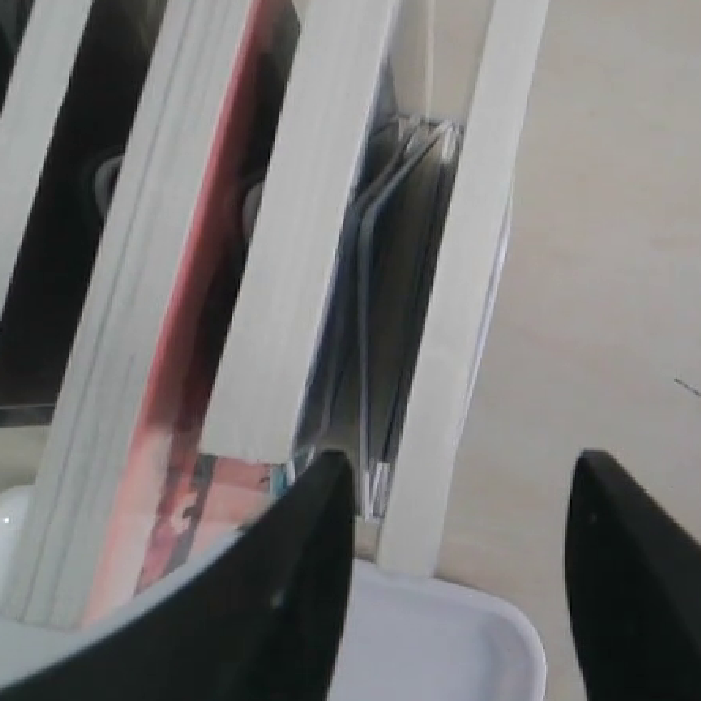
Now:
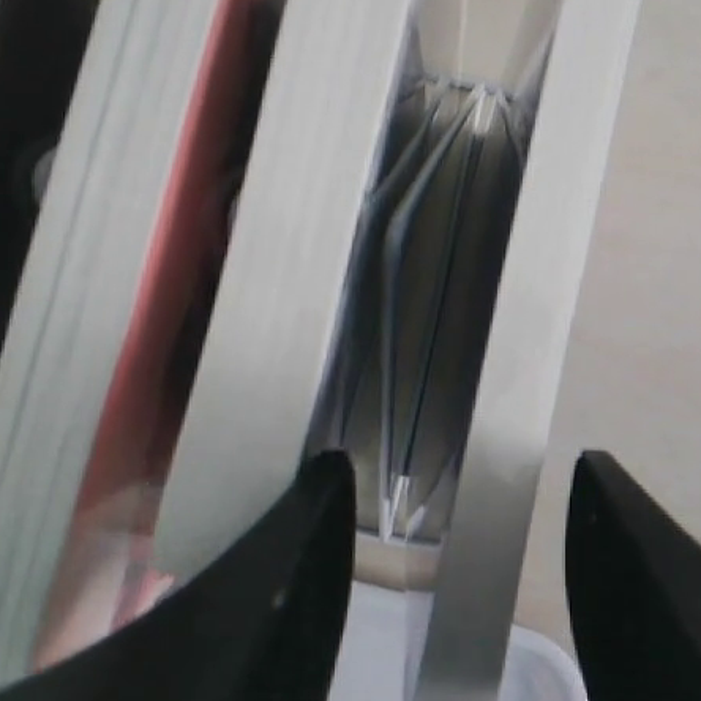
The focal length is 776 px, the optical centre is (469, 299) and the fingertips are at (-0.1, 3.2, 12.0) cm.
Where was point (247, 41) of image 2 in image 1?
[256, 84]
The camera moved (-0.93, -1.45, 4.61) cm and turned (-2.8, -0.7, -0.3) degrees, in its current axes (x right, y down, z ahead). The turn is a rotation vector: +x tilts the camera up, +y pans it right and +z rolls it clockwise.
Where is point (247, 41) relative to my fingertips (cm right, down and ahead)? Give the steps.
Same point in image 1: (256, 84)
Lens distortion: small, but the point shifts too little to triangulate reliably
Depth by eye ≈ 12.7 cm
Right of the camera = (x − centre x) × depth ÷ focal length = (247 − 469) × 12.7 ÷ 776 = -3.6 cm
Down from the camera = (y − centre y) × depth ÷ focal length = (41 − 299) × 12.7 ÷ 776 = -4.2 cm
Offset = (right, down, depth) − fingertips = (-3.6, -4.2, 12.7) − (-0.1, 3.2, 12.0) = (-3.5, -7.4, 0.7) cm
Between the fingers? no
